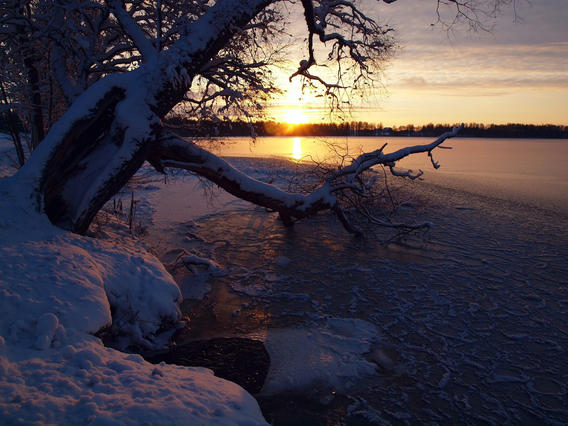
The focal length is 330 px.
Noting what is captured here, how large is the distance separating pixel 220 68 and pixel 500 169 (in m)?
19.0

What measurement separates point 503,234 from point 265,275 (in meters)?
6.59

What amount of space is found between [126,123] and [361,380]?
15.0ft

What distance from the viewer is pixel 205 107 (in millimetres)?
7816

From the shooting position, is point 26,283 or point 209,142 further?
point 209,142

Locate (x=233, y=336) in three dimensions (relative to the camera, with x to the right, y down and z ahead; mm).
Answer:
(-676, 1653, 4379)

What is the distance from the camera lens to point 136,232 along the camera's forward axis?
6.71 meters

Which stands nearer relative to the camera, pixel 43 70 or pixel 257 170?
pixel 43 70

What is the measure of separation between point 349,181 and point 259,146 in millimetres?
31115

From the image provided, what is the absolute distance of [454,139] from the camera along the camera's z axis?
59219 millimetres

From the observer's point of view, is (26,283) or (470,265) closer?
(26,283)

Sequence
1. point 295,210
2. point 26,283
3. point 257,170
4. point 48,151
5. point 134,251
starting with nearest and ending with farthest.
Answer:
1. point 26,283
2. point 48,151
3. point 134,251
4. point 295,210
5. point 257,170

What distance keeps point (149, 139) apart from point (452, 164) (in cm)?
2239

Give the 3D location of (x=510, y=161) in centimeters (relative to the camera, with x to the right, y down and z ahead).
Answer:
(1659, -380, 2397)

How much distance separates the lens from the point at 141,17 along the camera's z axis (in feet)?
23.9

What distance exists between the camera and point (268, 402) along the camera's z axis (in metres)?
3.27

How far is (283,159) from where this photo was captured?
903 inches

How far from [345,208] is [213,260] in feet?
11.9

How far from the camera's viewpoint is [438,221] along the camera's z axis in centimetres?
988

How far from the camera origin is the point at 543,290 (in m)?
5.76

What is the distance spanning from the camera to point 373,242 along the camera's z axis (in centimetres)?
847

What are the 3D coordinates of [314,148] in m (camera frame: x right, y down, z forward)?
(2.55, -5.35, 27.33)

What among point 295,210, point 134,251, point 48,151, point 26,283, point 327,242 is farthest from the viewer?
point 327,242
